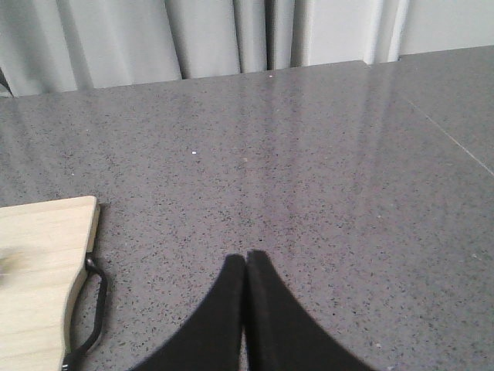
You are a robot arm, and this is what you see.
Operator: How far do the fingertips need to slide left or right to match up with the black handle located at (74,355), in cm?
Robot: left: 12.7
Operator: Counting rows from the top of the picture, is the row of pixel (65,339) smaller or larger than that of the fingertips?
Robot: larger
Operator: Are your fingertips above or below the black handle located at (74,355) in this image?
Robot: above
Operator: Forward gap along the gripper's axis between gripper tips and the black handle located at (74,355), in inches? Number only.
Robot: 4.7
